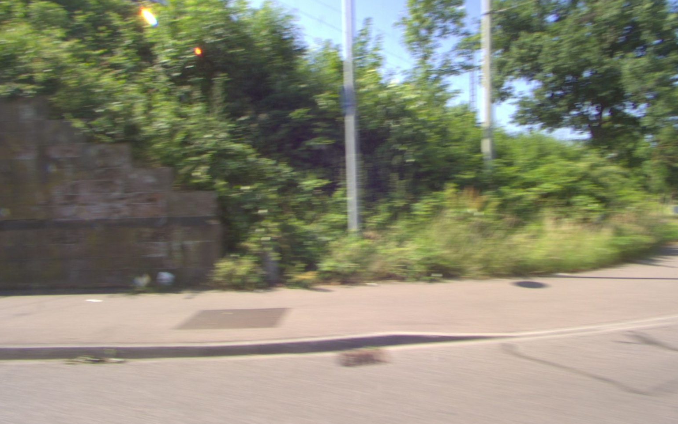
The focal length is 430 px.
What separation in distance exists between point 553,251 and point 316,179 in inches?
206

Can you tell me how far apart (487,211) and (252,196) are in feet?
17.1

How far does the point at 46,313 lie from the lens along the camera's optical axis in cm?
655

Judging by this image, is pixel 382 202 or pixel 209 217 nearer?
pixel 209 217

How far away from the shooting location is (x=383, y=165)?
10230 mm

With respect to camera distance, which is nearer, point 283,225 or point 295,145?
point 283,225

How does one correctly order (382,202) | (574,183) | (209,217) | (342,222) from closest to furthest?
(209,217), (342,222), (382,202), (574,183)

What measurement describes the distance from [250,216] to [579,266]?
683cm

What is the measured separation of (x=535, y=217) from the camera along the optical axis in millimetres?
10697

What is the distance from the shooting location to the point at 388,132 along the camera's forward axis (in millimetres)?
10654

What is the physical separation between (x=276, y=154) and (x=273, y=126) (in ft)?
2.15

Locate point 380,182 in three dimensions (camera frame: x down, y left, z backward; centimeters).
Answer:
(-67, -98, -1009)

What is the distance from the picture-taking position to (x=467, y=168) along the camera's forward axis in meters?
10.7

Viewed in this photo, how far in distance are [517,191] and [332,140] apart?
18.0 feet

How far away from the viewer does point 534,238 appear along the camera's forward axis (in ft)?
31.6

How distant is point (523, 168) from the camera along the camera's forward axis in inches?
515

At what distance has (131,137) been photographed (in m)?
8.21

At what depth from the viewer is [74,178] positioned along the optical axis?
806 cm

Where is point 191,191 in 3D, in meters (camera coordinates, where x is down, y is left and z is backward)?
(-0.37, 2.70, -8.13)

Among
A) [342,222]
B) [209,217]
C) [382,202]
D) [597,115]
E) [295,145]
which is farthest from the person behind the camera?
[597,115]

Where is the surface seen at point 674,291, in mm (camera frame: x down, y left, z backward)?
(1298, -5679, -7059)

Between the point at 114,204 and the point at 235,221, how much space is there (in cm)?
219

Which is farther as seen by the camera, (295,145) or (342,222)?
(295,145)
